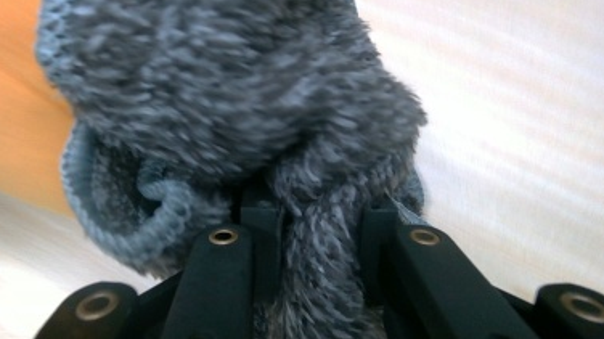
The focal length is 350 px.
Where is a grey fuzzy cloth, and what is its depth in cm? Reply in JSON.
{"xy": [211, 63], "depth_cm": 6.8}
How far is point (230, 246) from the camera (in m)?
0.069
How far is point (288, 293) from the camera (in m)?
0.078
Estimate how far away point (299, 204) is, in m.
0.079
